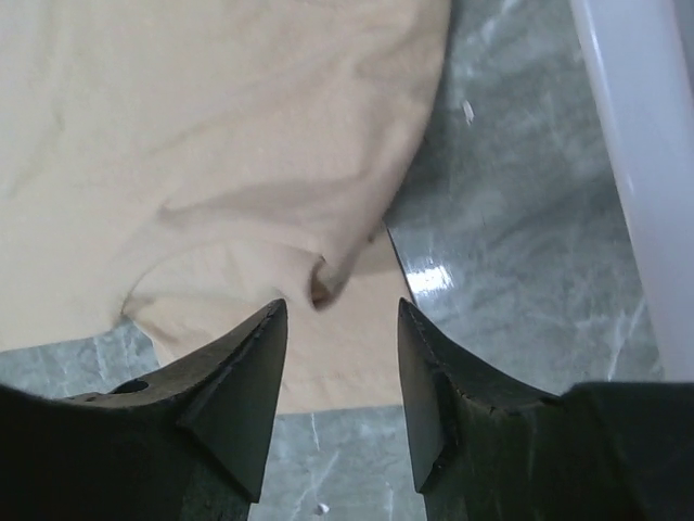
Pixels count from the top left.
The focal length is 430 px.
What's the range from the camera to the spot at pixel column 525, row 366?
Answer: 205 millimeters
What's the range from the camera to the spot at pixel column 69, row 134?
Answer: 263 millimeters
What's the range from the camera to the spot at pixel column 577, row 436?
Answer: 34 millimeters
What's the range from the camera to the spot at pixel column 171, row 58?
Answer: 222 millimeters
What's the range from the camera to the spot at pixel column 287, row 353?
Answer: 255 millimeters
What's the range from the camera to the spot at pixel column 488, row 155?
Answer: 182 millimeters
